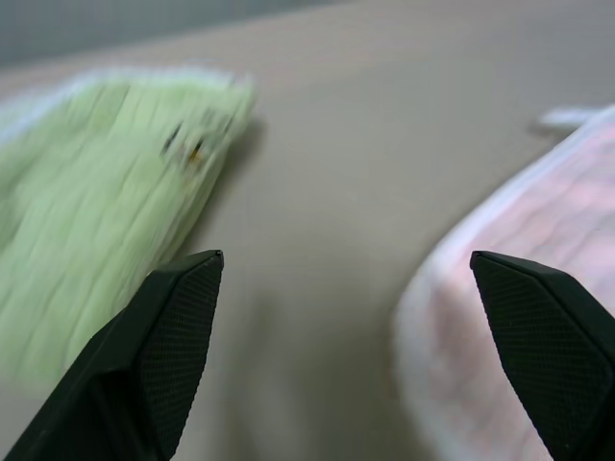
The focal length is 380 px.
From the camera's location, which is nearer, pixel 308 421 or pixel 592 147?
pixel 308 421

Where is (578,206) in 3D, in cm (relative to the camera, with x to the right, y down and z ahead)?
(13.6, -1.3, 18.8)

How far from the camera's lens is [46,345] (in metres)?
0.128

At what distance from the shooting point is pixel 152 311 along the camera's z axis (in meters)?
0.066

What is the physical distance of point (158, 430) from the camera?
6.4cm

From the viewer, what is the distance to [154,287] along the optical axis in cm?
7.3

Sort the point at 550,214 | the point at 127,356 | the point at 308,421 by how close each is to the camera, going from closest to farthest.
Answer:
the point at 127,356
the point at 308,421
the point at 550,214

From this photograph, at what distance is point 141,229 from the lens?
0.156 metres

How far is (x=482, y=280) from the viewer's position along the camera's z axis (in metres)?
0.100

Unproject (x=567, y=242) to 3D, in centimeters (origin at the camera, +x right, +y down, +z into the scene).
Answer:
(12.1, 0.4, 17.4)

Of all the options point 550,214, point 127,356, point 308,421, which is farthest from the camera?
point 550,214

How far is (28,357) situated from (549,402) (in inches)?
5.96

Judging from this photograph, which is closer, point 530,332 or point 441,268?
point 530,332

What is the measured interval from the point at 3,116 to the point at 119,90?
0.198 ft

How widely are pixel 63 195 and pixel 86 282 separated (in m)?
0.046

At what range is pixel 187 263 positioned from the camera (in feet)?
0.287

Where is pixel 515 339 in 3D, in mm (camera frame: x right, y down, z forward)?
(46, 24, 84)

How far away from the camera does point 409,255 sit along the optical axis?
0.179 metres

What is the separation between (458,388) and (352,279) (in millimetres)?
61

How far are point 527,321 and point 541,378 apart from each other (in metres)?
0.011

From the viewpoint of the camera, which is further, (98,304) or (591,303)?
(98,304)

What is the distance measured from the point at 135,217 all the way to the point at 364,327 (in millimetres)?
105

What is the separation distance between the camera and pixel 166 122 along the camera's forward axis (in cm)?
20.2
